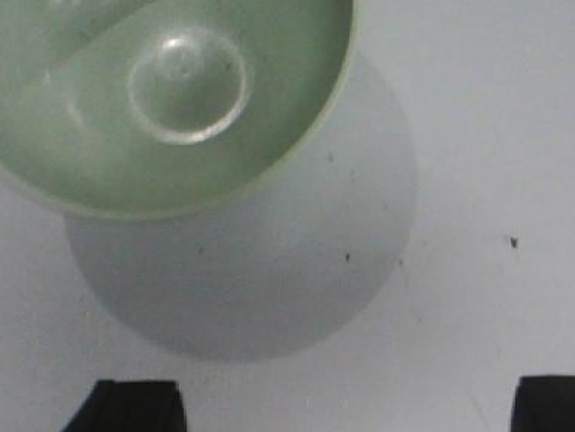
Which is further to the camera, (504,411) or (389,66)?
(389,66)

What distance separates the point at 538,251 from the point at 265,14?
0.14 m

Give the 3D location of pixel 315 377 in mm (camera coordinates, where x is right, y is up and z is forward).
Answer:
(11, -60, 272)

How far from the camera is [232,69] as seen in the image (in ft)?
0.99

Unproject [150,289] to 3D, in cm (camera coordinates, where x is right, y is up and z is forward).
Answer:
(-5.2, -2.8, 28.4)

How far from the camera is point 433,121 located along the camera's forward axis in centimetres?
28.9

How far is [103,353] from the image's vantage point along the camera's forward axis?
280 mm

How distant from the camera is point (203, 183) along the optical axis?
28.9 centimetres

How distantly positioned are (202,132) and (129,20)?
5.7 cm

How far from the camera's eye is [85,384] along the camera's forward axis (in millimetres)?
278

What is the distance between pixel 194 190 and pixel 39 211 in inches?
2.40

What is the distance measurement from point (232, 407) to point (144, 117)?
4.67 inches

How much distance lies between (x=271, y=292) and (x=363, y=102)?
3.31 inches

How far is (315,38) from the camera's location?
0.865ft

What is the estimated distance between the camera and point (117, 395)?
0.11 metres

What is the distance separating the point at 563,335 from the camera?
0.877 feet

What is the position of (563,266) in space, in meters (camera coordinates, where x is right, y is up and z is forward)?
(0.105, -0.019, 0.273)

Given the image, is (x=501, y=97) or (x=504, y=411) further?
(x=501, y=97)

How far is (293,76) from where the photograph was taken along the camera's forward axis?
27.7 centimetres

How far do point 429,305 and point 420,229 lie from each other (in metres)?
0.03

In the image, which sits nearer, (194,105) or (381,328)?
(381,328)
